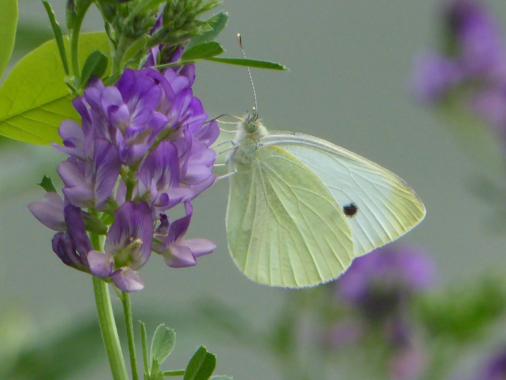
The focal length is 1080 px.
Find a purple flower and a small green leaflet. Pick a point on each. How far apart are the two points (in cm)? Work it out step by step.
Purple flower: pixel (127, 168), depth ~ 14.2 cm
Small green leaflet: pixel (248, 63), depth ~ 14.2 cm
Gap across the image ~ 2.1 cm
Depth gap = 14.2 - 14.2 = 0.0 cm
Total distance = sqrt(gap across the image**2 + depth gap**2) = sqrt(2.1**2 + 0.0**2) = 2.1 cm
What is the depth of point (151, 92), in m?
0.14
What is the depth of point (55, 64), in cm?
14.6
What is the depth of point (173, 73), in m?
0.14
